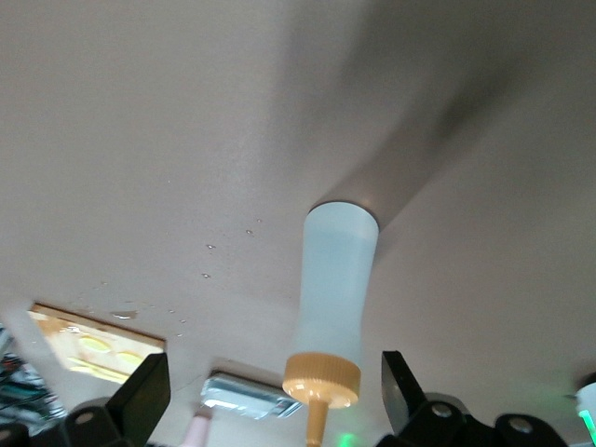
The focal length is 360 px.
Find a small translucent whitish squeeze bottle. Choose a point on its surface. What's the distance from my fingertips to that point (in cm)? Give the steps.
Where the fingertips would meet: at (276, 356), depth ~ 16.4 cm
Small translucent whitish squeeze bottle: at (321, 377), depth ~ 23.4 cm
Forward = object depth - fingertip depth = 23.4 - 16.4 = 7.0 cm
Right of the fingertips ~ 2.5 cm
Down from the fingertips ~ 4.0 cm
Straight-line distance = sqrt(forward**2 + right**2 + down**2) = sqrt(7.0**2 + 2.5**2 + 4.0**2) = 8.4 cm
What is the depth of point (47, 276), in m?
0.547
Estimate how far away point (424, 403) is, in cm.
10.9
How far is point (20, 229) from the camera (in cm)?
45.9
